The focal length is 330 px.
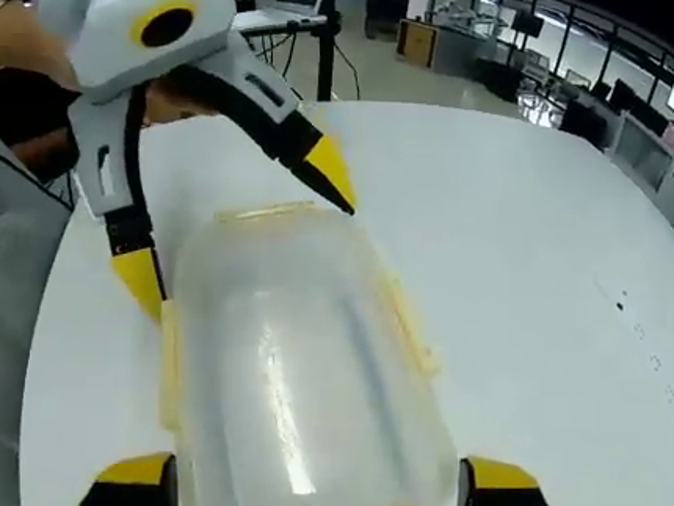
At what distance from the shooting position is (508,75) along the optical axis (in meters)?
3.313

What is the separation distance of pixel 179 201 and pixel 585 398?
0.421 metres

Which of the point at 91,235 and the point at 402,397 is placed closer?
the point at 402,397

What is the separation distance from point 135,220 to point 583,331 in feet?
1.179

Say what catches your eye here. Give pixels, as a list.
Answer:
- side latch (413, 339)

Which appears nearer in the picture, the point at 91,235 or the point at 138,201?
the point at 138,201

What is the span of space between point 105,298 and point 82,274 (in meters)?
0.048

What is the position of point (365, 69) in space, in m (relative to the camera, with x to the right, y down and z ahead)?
(0.344, -2.039, 3.233)

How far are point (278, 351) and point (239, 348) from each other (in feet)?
0.076

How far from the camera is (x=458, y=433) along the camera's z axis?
0.176 metres

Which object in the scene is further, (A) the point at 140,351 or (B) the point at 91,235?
(B) the point at 91,235

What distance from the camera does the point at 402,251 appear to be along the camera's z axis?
284 mm

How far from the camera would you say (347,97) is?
95.83 inches

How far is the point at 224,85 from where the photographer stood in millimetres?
154

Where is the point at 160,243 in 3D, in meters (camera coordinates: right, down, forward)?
(-0.157, -0.012, 0.266)

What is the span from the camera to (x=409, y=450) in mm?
141

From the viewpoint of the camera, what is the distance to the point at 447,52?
11.553 ft

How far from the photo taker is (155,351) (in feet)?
0.638
